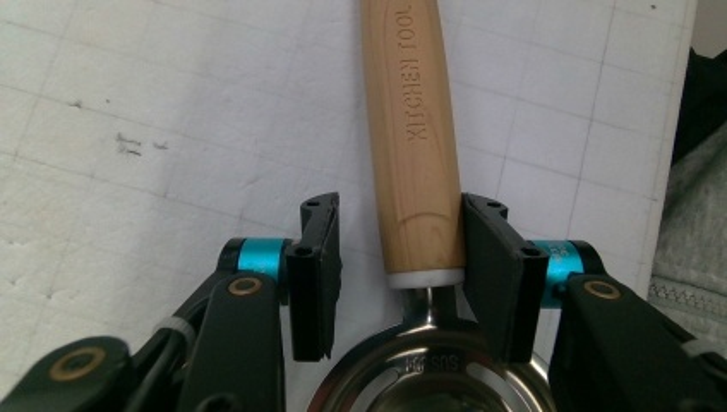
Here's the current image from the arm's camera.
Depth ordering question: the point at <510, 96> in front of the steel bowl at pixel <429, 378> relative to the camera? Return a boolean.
False
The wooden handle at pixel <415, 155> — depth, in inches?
3.9
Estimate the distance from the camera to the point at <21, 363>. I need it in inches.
4.1
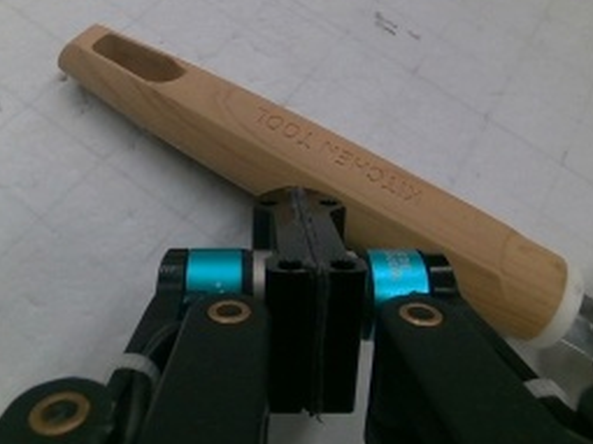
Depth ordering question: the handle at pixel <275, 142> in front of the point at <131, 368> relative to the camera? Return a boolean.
False
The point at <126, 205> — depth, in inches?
4.3
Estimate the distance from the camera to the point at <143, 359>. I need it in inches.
2.4
